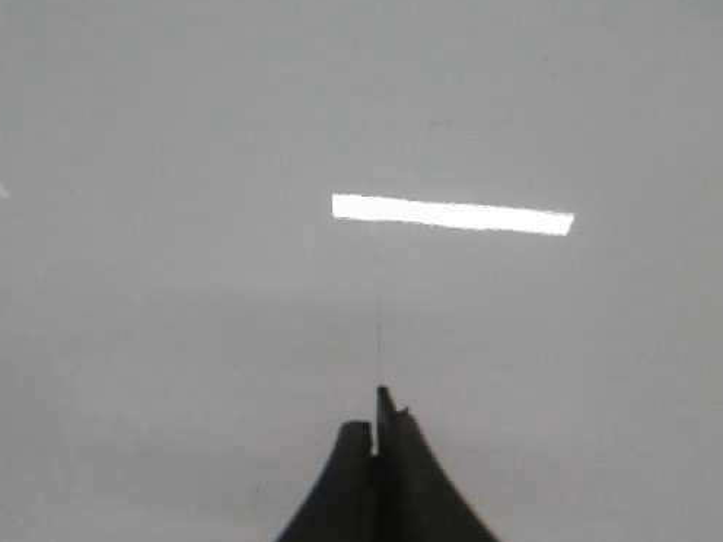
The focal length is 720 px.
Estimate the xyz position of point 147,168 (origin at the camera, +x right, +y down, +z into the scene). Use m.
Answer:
(-0.095, -0.046, 0.323)

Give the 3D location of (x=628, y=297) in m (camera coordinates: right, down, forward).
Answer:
(0.114, 0.012, 0.307)

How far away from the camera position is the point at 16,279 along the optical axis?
1.091 ft

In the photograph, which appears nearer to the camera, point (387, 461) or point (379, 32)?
point (387, 461)

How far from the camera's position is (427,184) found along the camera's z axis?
1.024ft

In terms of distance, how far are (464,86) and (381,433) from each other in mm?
233

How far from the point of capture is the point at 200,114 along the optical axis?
12.62 inches

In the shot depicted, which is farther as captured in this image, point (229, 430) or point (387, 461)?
point (229, 430)

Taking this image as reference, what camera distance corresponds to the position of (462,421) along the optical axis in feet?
1.003

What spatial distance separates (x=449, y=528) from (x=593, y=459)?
24.3cm

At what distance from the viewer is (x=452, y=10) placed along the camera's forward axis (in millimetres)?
317

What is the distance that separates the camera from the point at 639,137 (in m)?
0.310

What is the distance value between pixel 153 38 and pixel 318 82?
0.076 m

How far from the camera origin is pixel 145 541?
32.5 centimetres

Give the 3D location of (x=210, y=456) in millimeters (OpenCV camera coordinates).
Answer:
(-68, 83, 323)

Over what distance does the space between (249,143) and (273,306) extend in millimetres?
73

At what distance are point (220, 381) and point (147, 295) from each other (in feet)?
0.168

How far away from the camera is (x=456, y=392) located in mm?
308

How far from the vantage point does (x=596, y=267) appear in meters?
0.308

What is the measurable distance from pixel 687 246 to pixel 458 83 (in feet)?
0.395
